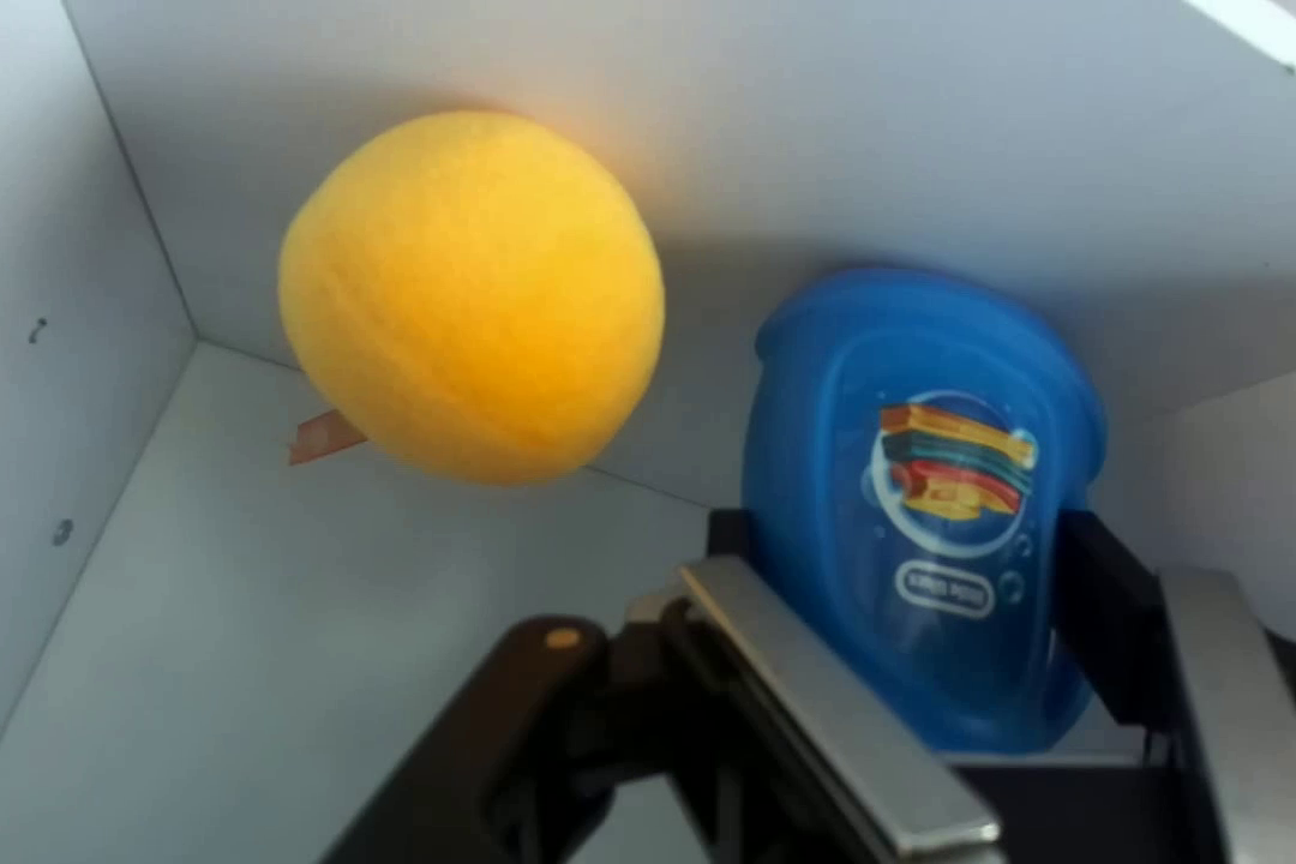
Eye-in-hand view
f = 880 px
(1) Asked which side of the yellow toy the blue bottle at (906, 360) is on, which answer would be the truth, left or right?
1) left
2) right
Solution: 2
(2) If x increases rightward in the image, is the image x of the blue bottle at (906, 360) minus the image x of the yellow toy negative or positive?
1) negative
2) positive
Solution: 2
